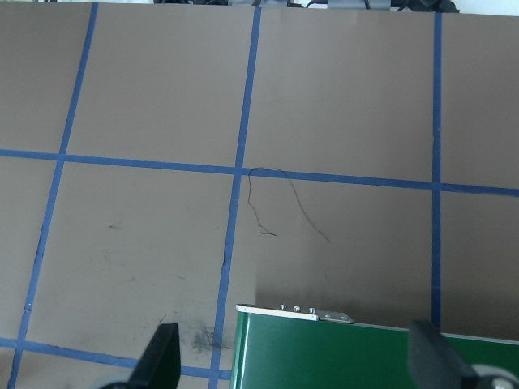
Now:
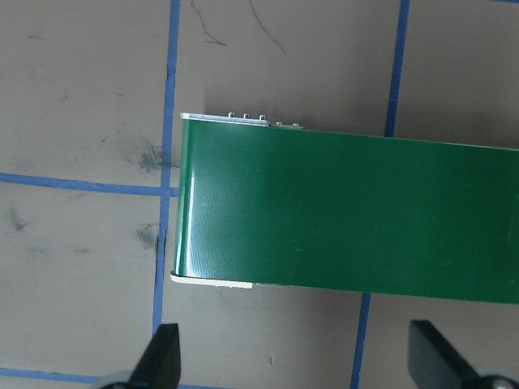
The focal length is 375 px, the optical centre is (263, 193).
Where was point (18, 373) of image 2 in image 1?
out of view
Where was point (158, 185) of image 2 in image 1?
[208, 366]
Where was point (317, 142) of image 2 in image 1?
[365, 337]
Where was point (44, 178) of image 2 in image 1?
[102, 355]
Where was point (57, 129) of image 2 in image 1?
[122, 308]
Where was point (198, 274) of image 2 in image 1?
out of view
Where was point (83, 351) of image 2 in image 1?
out of view
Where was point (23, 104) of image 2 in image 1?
[95, 284]
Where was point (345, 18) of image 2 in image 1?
[382, 212]
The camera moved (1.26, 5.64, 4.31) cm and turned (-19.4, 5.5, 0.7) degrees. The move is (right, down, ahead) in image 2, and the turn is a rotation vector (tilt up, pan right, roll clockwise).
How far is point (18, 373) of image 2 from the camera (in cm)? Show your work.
In image 1: out of view, so can't triangulate
Depth by eye ≈ 45.1 cm
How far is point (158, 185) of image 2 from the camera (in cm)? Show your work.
In image 1: (208, 366)
Lens distortion: small
With the camera's turn undone = (208, 366) rotated by (19.4, -5.5, -0.7) degrees = (178, 231)
Disparity in y = 231 − 185 = 46 px
Pixels from centre = 231 − 193 = 38 px
Depth = (focal length × move down − pixels from centre × move ahead) / disparity = (375 × 5.64 − 38 × 4.31) / 46 = (2115 − 163.78) / 46 = 1951.22 / 46 = 42.4 cm
